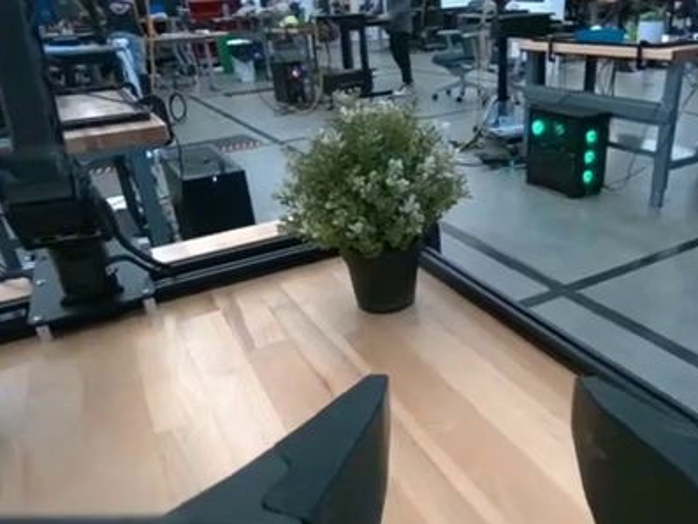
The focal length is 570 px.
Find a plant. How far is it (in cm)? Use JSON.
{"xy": [377, 192], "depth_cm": 52.4}
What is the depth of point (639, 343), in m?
2.065
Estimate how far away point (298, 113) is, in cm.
503.3
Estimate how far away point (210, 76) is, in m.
5.288
